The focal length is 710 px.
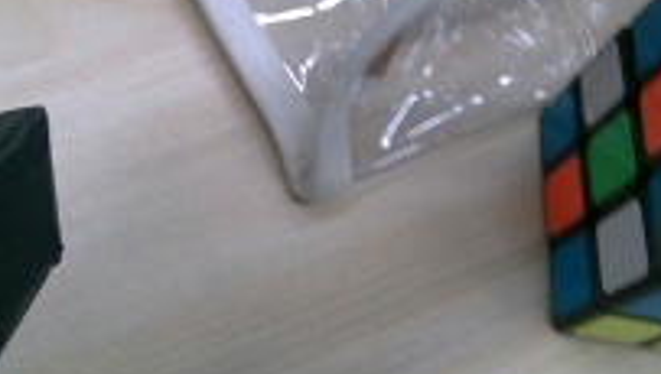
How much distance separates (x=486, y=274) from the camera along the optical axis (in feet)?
0.528

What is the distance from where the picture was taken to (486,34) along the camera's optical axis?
0.189 metres

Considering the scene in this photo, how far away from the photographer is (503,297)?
0.160 m

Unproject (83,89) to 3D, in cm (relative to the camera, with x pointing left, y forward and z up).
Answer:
(5.6, 15.6, 2.2)

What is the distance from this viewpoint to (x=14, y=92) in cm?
15.2

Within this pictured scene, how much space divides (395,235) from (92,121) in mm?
71

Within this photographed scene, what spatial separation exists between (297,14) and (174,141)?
0.048m

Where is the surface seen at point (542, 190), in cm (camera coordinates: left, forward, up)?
(-5.1, 17.3, 0.0)

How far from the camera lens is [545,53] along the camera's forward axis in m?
0.192

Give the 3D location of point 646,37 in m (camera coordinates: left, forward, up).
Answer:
(-0.063, 0.140, 0.030)

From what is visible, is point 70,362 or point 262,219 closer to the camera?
point 70,362

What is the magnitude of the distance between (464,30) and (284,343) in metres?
0.096

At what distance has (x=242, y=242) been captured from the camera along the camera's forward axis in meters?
0.151

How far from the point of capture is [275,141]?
162mm

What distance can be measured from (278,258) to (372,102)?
0.046 metres

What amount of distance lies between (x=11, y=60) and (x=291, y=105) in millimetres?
65

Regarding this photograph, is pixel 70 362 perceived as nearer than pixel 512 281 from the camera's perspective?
Yes

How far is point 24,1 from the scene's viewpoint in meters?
0.161

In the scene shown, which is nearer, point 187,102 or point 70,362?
point 70,362

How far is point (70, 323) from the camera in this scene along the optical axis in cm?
13.6

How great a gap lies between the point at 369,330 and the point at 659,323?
0.057 meters
